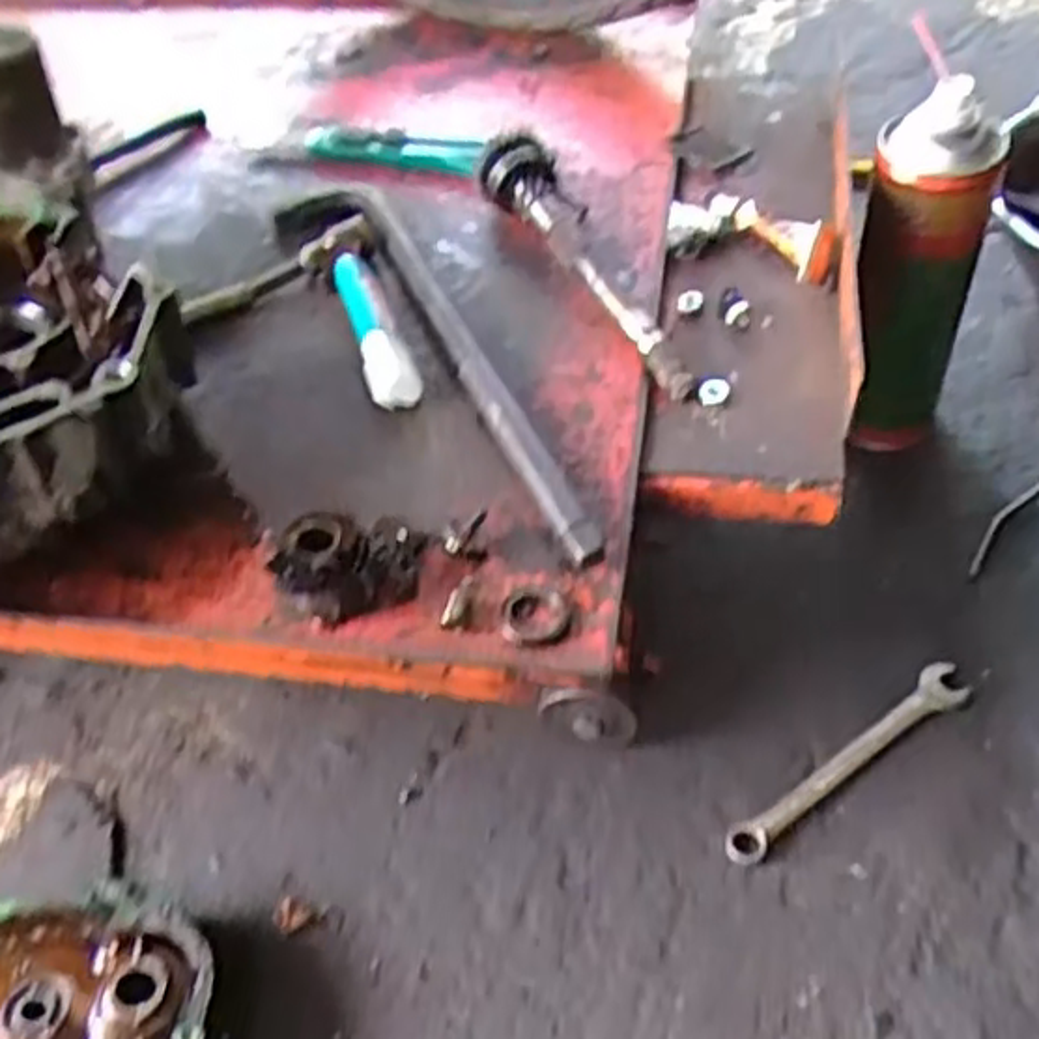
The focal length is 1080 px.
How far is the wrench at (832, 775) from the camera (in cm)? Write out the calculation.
Edges: (726, 855), (957, 673)
True size across the line of sight ~ 14.8 cm
Size in the image = sqrt((957 - 726)**2 + (855 - 673)**2) = 294 px
Depth = focal length * true size / size in the image = 1080 * 14.8 / 294 = 54.4 cm
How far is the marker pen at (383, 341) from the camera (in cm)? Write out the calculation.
Edges: (350, 252), (403, 409)
True size across the line of sight ~ 8.2 cm
Size in the image = sqrt((403 - 350)**2 + (409 - 252)**2) = 166 px
Depth = focal length * true size / size in the image = 1080 * 8.2 / 166 = 53.3 cm
